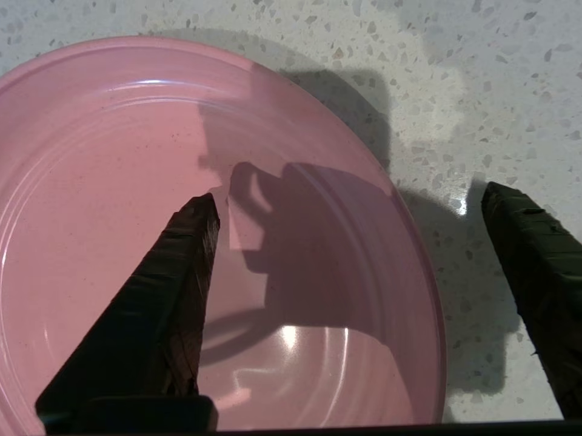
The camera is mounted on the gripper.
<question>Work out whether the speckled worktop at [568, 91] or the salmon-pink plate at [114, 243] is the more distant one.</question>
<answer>the salmon-pink plate</answer>
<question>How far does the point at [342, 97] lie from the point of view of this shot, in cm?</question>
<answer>14.2 centimeters</answer>
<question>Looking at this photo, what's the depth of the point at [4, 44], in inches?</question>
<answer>6.9 inches</answer>
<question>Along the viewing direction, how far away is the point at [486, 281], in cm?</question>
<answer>13.5 centimeters</answer>
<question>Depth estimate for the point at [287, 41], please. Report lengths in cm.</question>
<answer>14.5 centimeters</answer>
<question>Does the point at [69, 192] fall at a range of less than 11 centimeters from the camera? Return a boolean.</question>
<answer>false</answer>
